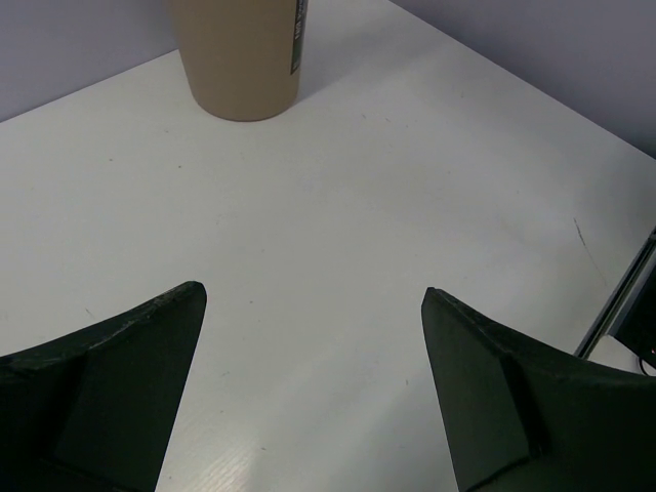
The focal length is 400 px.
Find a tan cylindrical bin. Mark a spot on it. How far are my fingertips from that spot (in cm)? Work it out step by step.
Where the fingertips would meet: pixel (311, 294), depth ≈ 14.9 cm
Tan cylindrical bin: pixel (240, 45), depth ≈ 45.9 cm
Ahead = object depth - fingertip depth = 45.9 - 14.9 = 31.0 cm
Right of the fingertips ≈ -9.5 cm
Down from the fingertips ≈ -25.1 cm
Distance = √(ahead² + right² + down²) = √(31.0² + (-9.5)² + (-25.1)²) = 41.0 cm
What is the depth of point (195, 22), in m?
0.443
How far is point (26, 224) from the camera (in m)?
0.445
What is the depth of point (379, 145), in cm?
56.5
